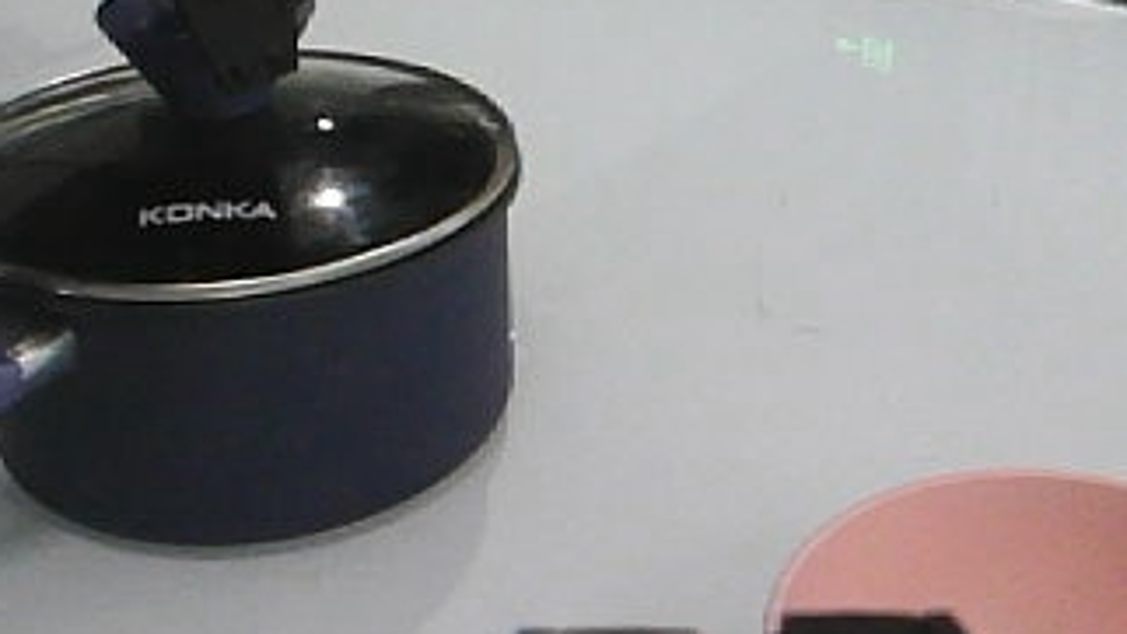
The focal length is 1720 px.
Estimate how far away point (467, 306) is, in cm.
50.2
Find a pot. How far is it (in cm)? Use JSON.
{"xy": [236, 327], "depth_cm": 45.5}
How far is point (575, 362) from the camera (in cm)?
59.2
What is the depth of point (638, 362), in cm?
59.3
